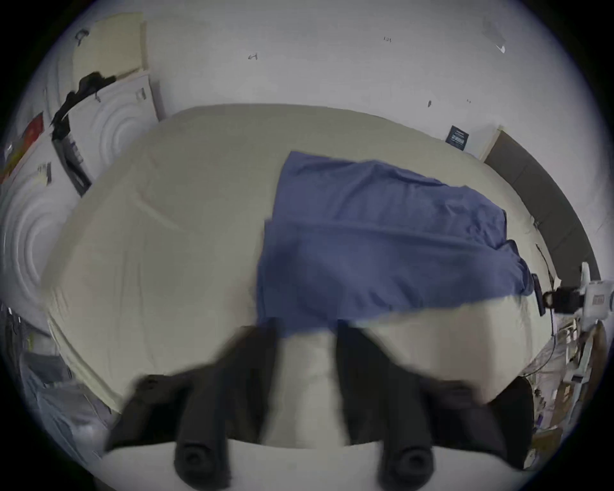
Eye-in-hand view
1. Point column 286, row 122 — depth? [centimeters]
around 50.2 centimeters
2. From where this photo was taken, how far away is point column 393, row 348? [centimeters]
around 17.5 centimeters
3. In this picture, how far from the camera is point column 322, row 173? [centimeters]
around 31.7 centimeters
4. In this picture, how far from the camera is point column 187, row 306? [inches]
around 7.0 inches
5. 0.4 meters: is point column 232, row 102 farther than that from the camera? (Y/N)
Y
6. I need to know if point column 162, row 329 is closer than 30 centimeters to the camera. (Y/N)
Y
